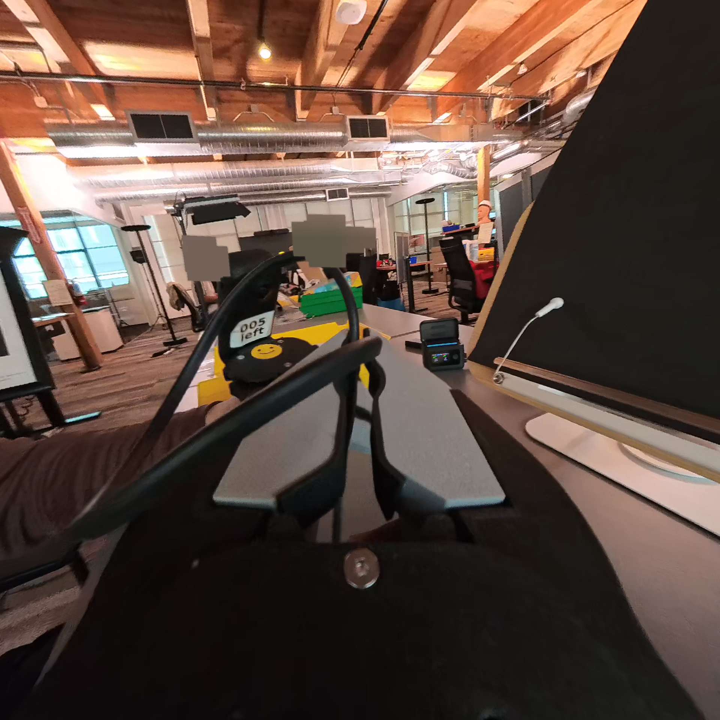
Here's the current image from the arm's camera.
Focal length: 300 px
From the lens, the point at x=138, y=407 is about 2.698 metres away.
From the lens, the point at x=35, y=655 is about 0.359 metres away.
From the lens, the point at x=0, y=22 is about 2.677 metres away.
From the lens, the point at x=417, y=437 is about 0.079 metres away.
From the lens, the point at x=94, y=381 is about 3.647 metres away.
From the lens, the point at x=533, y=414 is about 0.400 metres away.
